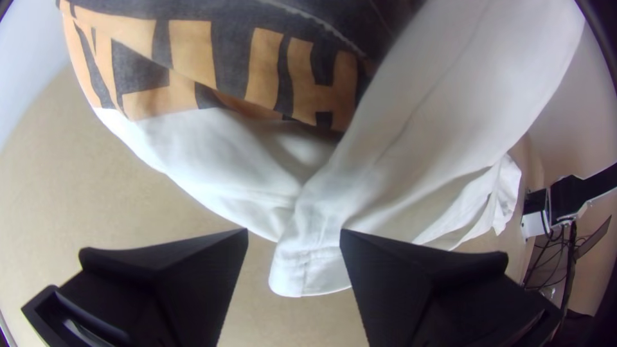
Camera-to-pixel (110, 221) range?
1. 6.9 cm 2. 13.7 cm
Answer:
2
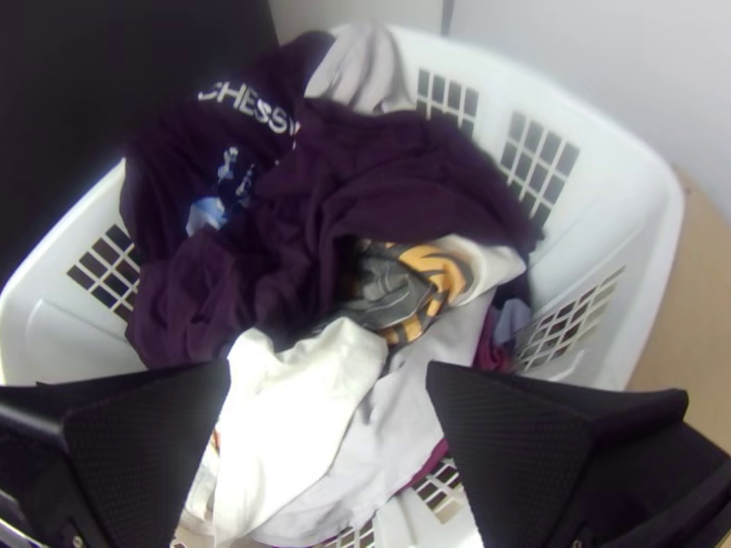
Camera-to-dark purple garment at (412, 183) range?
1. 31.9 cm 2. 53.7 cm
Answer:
1
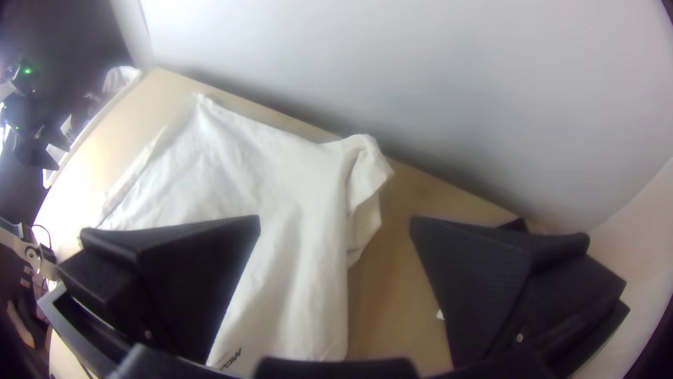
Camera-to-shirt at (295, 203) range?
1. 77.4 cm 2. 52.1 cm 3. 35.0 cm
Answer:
3
